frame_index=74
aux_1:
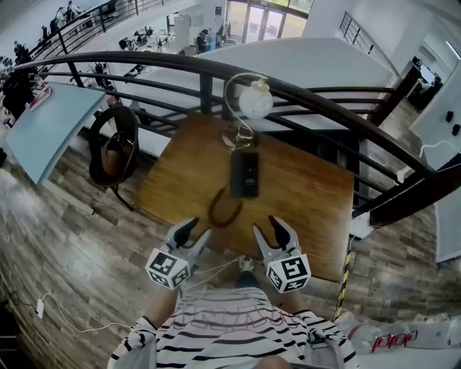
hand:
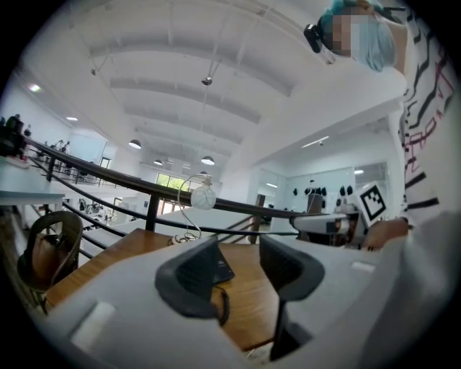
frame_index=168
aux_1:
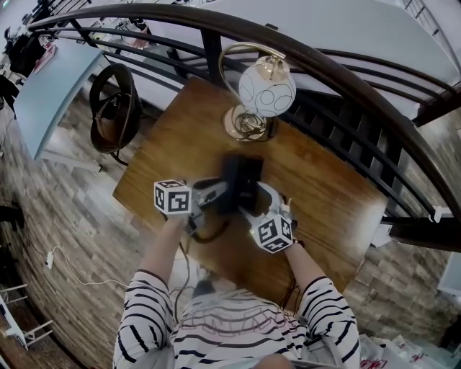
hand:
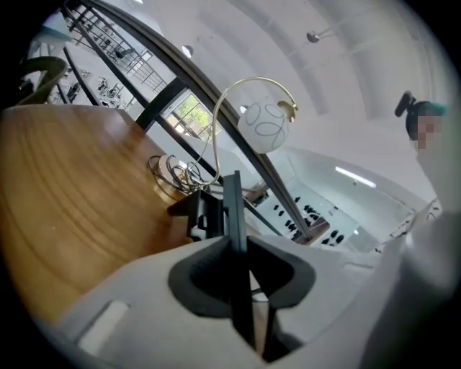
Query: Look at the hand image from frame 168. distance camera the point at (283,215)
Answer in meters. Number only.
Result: 3.68
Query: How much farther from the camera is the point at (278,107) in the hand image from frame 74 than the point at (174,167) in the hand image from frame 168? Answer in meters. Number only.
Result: 2.21
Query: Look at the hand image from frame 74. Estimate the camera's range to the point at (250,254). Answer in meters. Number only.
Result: 0.59
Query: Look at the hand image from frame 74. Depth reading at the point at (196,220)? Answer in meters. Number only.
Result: 2.11
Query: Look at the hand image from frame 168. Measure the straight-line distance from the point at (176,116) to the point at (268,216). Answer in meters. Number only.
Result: 6.72
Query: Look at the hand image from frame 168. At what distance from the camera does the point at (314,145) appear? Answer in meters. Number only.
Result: 2.00
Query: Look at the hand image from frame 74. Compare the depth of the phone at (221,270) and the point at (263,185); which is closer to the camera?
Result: phone at (221,270)
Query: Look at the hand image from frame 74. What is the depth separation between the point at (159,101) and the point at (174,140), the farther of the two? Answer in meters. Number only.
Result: 1.97
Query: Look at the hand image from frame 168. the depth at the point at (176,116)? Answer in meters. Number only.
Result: 4.97
